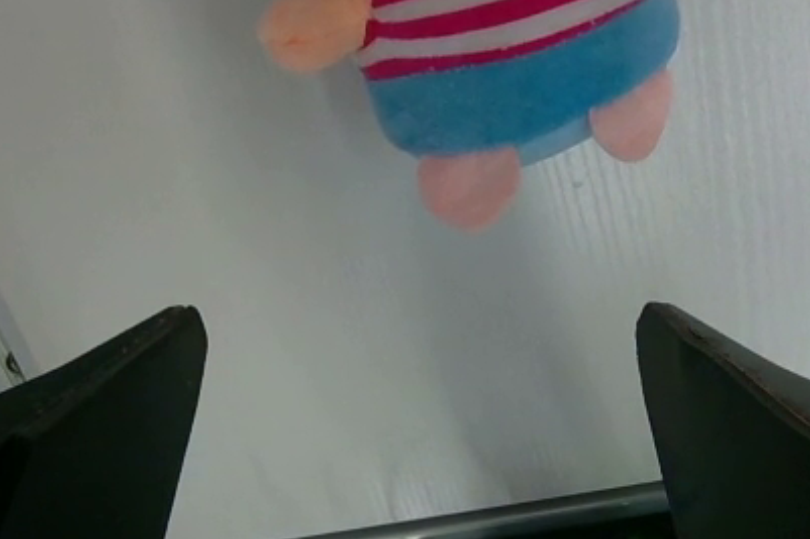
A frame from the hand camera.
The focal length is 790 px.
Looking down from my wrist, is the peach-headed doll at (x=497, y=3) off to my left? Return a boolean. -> false
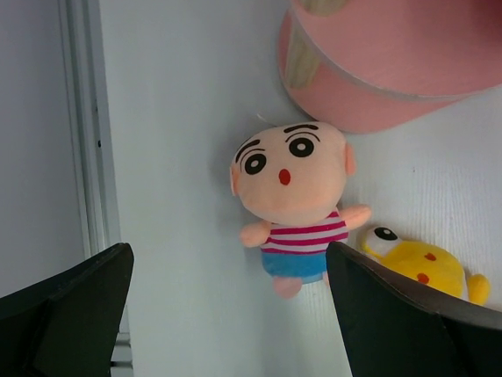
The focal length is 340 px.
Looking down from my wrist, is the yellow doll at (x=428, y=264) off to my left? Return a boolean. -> false
